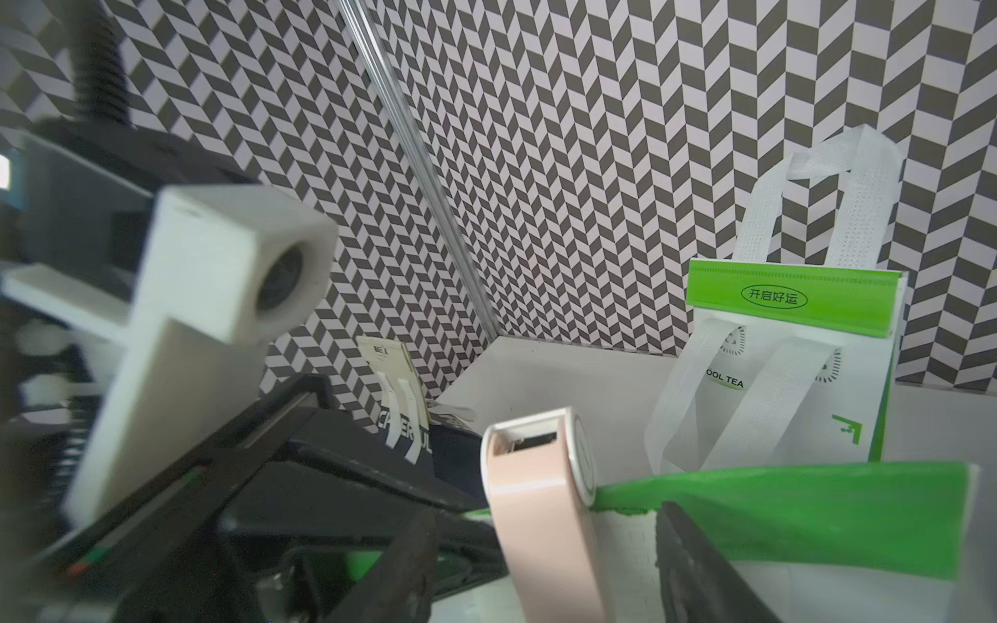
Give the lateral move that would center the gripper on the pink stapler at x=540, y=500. 3 mm to the right
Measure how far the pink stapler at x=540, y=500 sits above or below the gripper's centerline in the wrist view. 10 mm up
